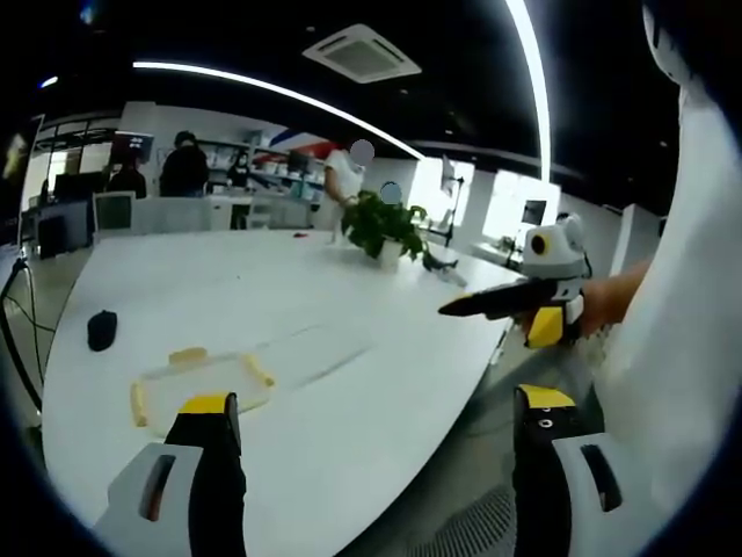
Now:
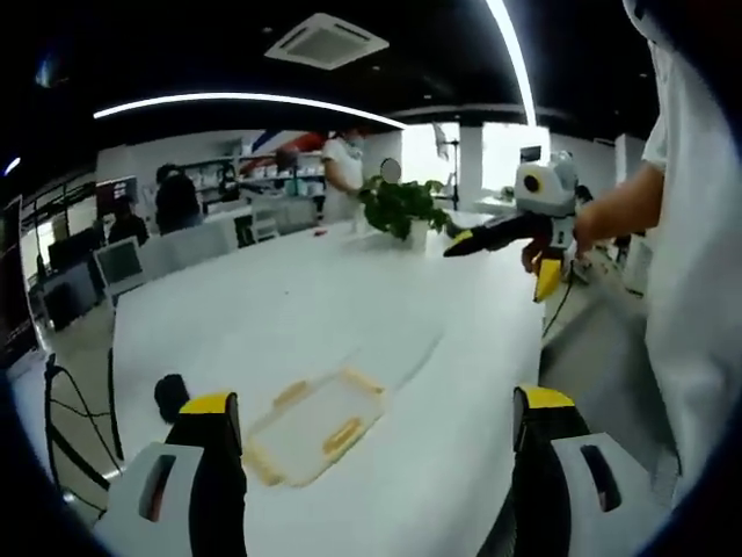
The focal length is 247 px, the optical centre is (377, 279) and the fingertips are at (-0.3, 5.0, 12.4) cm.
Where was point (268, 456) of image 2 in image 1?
[146, 401]
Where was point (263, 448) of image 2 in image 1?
[145, 394]
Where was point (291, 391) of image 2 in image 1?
[188, 353]
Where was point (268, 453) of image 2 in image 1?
[147, 399]
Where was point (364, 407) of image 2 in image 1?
[249, 392]
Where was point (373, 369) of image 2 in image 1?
[274, 363]
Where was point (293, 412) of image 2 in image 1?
[186, 375]
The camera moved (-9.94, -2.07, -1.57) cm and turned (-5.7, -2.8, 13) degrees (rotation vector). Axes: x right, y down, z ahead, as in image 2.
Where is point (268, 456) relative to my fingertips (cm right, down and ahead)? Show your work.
In image 1: (146, 401)
Lens distortion: too large to triangulate
Estimated depth ≈ 21.2 cm
Right of the camera ≈ -12.8 cm
Down from the camera ≈ 20.8 cm
Offset = (right, down, depth) − fingertips = (-12.8, 20.8, 21.2) − (-0.3, 5.0, 12.4) = (-12.5, 15.8, 8.8) cm
Would the fingertips close on that exact spot? no
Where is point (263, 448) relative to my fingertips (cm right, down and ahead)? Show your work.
In image 1: (145, 394)
Lens distortion: too large to triangulate
Estimated depth ≈ 22.2 cm
Right of the camera ≈ -13.7 cm
Down from the camera ≈ 20.3 cm
Offset = (right, down, depth) − fingertips = (-13.7, 20.3, 22.2) − (-0.3, 5.0, 12.4) = (-13.4, 15.3, 9.8) cm
Would the fingertips close on that exact spot? no
